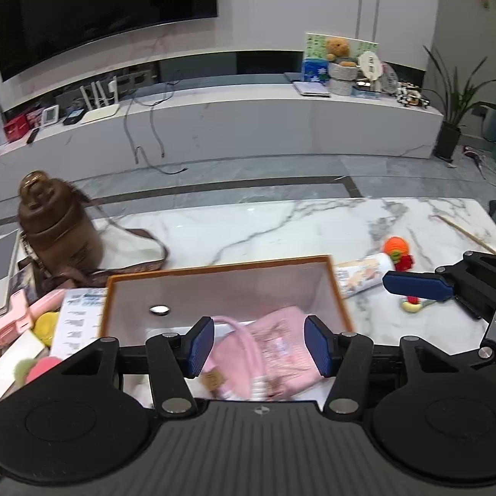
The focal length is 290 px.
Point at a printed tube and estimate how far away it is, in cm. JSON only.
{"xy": [364, 274], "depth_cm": 36.5}
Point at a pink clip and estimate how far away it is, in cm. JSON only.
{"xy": [23, 317], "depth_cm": 29.0}
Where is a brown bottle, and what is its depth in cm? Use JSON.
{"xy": [57, 229], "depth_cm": 30.8}
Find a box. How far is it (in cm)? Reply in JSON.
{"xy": [218, 272], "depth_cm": 26.1}
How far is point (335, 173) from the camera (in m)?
1.262
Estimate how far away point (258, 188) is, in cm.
117.9
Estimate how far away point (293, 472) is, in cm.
4.0
